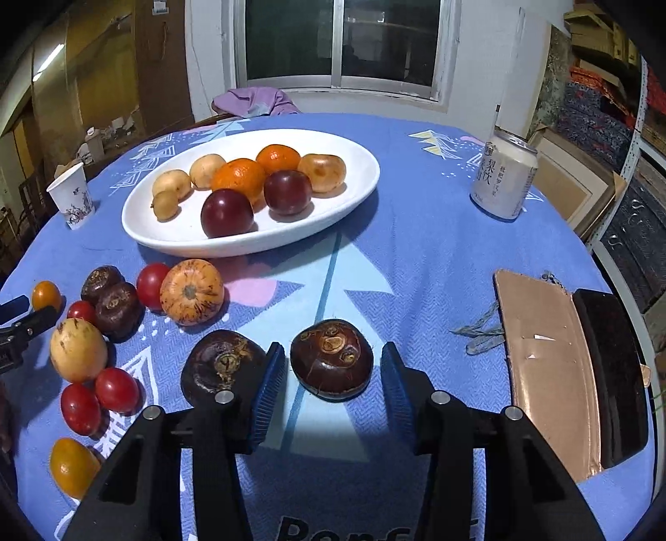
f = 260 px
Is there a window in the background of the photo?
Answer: Yes, there is a window in the background.
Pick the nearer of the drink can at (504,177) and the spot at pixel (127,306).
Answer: The spot at pixel (127,306).
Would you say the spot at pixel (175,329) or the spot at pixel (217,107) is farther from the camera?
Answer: The spot at pixel (217,107).
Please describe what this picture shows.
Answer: The picture shows black gripper jaws over a table covered with a patterned cloth, on which there are a plate of assorted produce, more loose produce, a paper cup, a can and a phone in an open case.
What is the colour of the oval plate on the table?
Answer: The oval plate is white.
